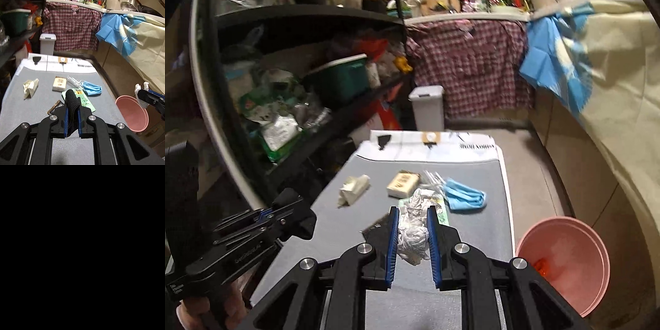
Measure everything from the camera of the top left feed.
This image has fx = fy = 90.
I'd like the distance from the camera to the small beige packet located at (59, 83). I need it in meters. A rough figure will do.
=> 0.39 m
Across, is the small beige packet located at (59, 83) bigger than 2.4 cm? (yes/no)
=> yes
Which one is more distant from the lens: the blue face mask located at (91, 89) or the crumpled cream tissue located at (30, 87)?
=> the blue face mask
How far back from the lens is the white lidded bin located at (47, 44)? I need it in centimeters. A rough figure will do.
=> 100 cm
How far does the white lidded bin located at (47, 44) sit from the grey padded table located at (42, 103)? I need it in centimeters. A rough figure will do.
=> 85 cm
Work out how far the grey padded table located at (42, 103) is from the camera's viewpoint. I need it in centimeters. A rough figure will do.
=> 32 cm
